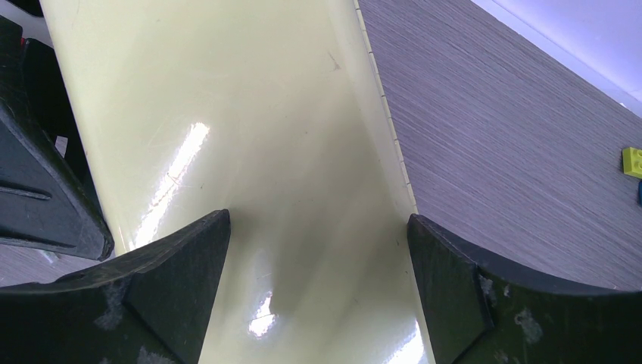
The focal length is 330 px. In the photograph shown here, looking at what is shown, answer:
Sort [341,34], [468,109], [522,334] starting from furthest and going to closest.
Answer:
[468,109], [341,34], [522,334]

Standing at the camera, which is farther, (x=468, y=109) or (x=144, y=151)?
(x=468, y=109)

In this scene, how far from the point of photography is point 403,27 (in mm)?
368

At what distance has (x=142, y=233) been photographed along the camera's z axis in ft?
0.505

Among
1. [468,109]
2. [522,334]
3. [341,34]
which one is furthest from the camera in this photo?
[468,109]

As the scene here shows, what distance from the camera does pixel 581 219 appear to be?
389mm

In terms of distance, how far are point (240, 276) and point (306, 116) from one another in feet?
0.261

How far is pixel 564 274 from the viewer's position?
0.385 meters

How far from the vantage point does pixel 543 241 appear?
38.2 centimetres

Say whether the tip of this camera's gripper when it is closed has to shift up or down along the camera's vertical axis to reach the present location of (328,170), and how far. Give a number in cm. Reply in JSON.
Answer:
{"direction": "up", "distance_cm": 2.3}

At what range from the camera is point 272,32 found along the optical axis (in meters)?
0.149

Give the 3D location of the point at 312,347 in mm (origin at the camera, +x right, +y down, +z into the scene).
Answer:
(-5, 77, 153)

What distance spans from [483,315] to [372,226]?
0.074 m

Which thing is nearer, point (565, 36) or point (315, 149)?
point (315, 149)

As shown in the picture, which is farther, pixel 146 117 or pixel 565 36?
pixel 565 36

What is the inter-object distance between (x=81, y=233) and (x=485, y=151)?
0.381 meters

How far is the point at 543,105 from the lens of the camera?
38.7 cm

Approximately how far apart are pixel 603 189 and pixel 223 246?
458mm

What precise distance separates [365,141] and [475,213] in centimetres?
27.8

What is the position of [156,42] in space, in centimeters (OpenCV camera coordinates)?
(-7.8, -6.5, 15.1)

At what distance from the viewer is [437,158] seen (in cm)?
37.1

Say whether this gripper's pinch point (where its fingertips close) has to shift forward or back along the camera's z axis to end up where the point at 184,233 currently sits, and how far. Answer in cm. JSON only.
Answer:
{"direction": "back", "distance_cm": 3.6}

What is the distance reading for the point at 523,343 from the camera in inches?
2.56

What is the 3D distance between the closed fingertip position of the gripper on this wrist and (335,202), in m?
0.012

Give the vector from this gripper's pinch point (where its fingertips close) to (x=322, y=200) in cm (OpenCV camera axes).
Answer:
(0.3, -0.9, 0.0)

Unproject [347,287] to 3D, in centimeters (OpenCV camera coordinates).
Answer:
(1.1, 4.8, 15.1)

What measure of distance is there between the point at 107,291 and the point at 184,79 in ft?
0.363
